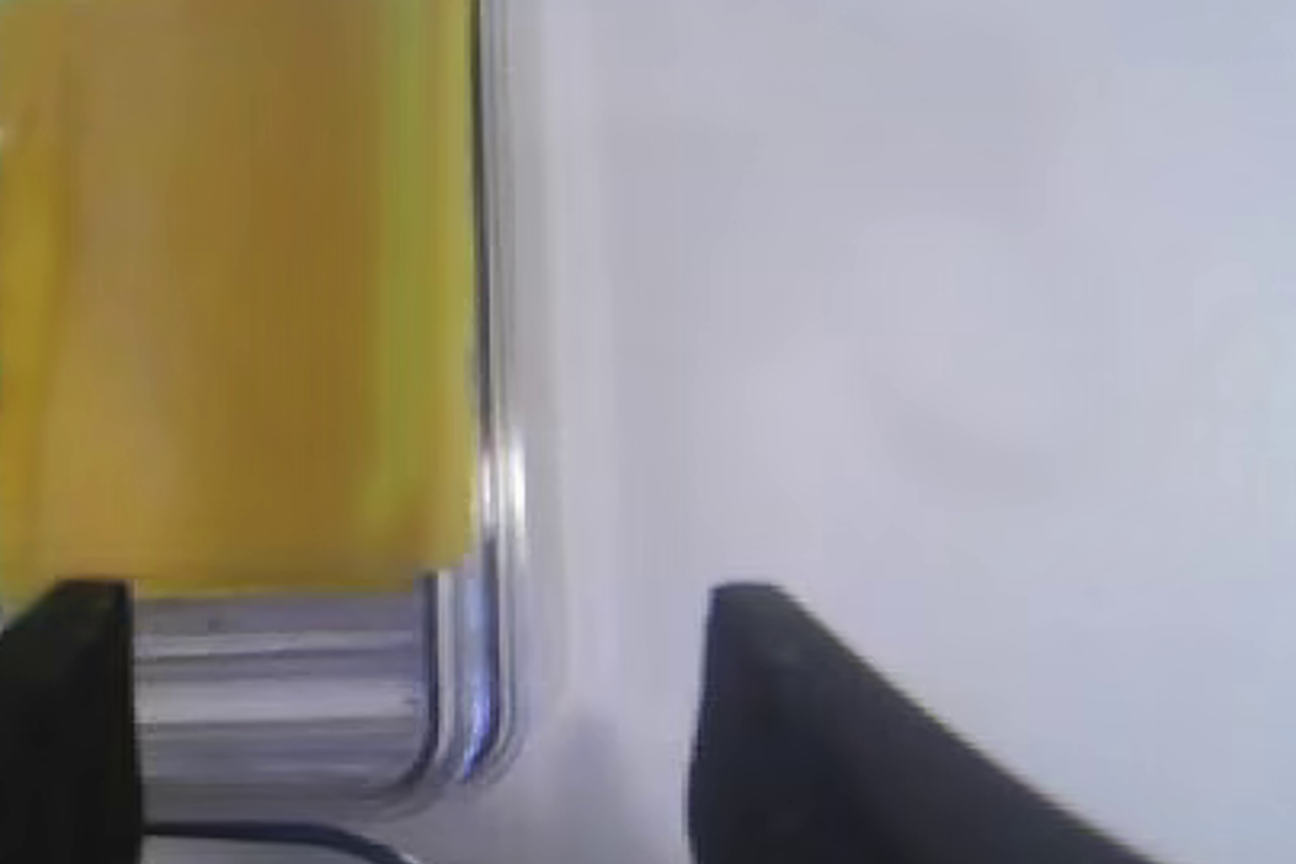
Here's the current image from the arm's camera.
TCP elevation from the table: 0.099m
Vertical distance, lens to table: 0.219m
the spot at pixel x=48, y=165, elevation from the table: 0.034m
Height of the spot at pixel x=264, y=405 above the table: 0.052m
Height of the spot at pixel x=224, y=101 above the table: 0.045m
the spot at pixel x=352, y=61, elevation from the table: 0.067m
